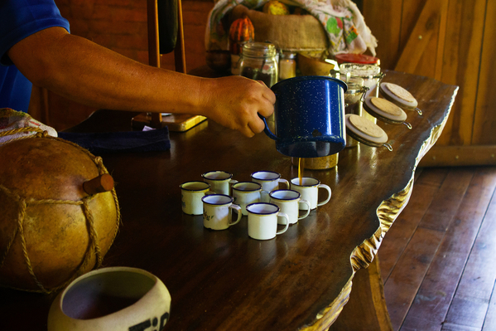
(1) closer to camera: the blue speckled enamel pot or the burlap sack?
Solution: The blue speckled enamel pot sits closer.
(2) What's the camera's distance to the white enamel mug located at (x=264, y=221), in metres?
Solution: Approximately 1.06 metres.
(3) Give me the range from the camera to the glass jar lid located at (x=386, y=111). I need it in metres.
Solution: Roughly 1.49 metres.
